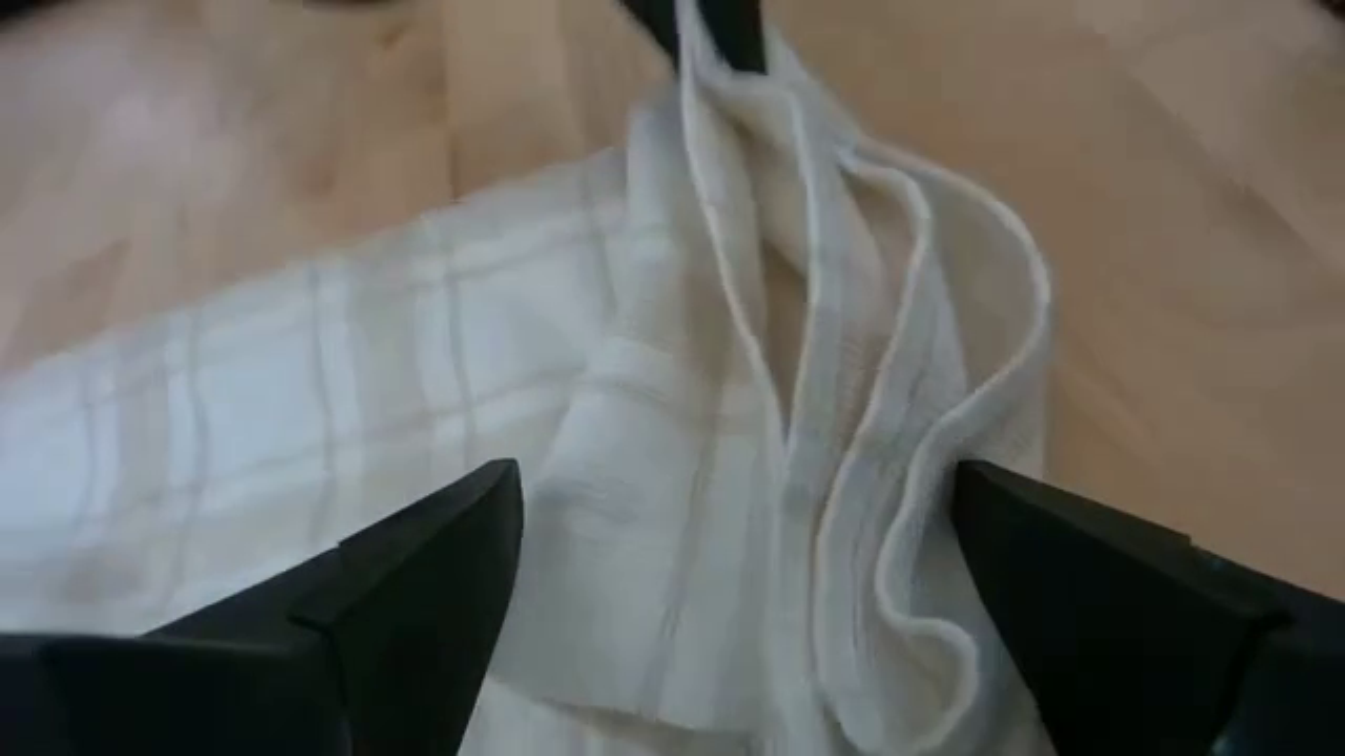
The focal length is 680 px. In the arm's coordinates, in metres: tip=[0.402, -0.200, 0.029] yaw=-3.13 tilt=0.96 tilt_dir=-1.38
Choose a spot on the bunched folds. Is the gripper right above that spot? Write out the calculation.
Bunched folds: pixel (843, 421)
Going straight down, the gripper lands at: (758, 543)
Offset right in the image ≈ 0.018 m
Offset up in the image ≈ 0.019 m
Image right, in the arm's axes = (cos(yaw), sin(yaw)) = (cos(-3.13), sin(-3.13)) = (-1.000, -0.012)
Image up, in the arm's axes = (-sin(yaw), cos(yaw)) = (0.012, -1.000)
Move = offset right × image right + offset up × image up = 0.018 × (-1.000, -0.012) + 0.019 × (0.012, -1.000) = (-0.018, -0.019) m
New position = tip + move = (0.402, -0.200) + (-0.018, -0.019) = (0.384, -0.219) m
Distance to move = √((-0.018)² + (-0.019)²) = 0.026 m
Lined up (within 0.02 m)? 0.026 ≥ 0.02, so no
